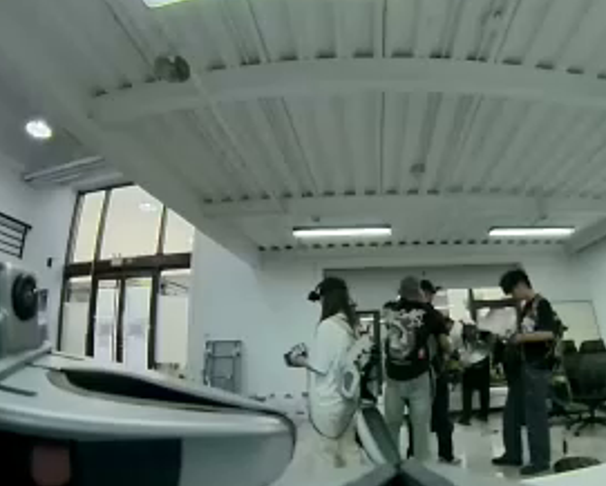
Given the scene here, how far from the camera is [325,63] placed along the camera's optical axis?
82.52 inches

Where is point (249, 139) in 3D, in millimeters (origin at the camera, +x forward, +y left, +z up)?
(3040, 483, 896)

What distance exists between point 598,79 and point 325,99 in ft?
6.538

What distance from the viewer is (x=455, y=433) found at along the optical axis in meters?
3.470

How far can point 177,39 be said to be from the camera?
2040 mm

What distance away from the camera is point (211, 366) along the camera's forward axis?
5530 mm

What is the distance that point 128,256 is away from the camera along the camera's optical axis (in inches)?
274.11

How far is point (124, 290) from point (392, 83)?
257.64 inches

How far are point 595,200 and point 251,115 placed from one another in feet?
13.269

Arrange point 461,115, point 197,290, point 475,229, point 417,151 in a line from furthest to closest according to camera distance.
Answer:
point 197,290
point 475,229
point 417,151
point 461,115

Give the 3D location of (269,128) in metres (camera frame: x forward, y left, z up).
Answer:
(2.881, 0.297, 0.948)

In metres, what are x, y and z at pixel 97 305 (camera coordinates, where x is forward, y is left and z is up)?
(6.801, 4.289, -1.156)

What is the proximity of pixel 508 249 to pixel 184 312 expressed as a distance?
19.178 ft

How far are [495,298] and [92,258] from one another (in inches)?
315.50

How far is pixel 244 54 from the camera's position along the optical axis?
2.155m

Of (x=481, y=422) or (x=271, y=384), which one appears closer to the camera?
(x=481, y=422)

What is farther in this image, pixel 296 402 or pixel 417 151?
pixel 296 402

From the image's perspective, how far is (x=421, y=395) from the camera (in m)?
2.448

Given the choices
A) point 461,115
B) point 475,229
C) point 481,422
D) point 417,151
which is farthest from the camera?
point 475,229

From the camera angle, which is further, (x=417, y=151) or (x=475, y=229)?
(x=475, y=229)

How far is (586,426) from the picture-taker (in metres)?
2.670

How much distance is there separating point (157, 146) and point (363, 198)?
2143mm

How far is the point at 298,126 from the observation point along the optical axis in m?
2.832
